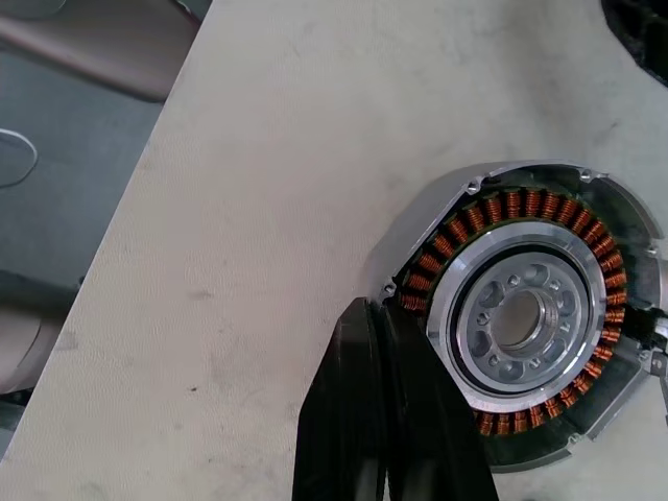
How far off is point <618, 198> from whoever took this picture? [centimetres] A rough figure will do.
12 centimetres or so.
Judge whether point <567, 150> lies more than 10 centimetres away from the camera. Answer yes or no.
yes
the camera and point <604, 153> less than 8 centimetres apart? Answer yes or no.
no
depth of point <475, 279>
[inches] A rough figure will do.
Close to 4 inches.
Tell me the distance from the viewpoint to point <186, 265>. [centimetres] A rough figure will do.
Depth: 14 centimetres.
